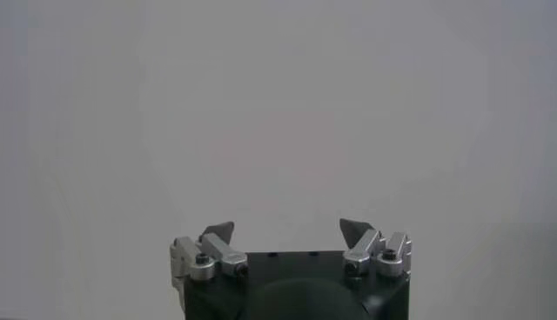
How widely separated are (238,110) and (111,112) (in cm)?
22.2

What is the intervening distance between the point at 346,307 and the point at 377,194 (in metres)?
0.415

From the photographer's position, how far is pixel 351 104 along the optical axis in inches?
21.02

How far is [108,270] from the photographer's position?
0.489 metres

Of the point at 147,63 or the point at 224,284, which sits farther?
the point at 147,63

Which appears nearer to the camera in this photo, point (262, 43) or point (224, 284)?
point (224, 284)

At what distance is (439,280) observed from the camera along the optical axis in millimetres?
490

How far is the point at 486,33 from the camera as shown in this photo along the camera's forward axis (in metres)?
0.541

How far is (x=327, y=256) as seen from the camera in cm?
17.1

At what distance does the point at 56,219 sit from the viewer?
49.8 centimetres

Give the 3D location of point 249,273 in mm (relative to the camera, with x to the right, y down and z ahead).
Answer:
(-17, 59, 156)

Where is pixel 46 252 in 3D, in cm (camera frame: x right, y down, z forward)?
(-40.9, 15.3, 49.6)

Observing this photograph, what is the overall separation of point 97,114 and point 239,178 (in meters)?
0.275

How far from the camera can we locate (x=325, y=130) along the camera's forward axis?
53.0 centimetres

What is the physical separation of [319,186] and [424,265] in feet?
0.741

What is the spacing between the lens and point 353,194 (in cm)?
51.2

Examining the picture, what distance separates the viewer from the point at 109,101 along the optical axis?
1.651ft

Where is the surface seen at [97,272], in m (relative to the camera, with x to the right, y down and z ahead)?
(-0.315, 0.185, 0.489)

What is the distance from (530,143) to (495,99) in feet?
0.351

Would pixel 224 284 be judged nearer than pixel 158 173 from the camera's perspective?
Yes

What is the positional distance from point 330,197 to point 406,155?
0.545 feet
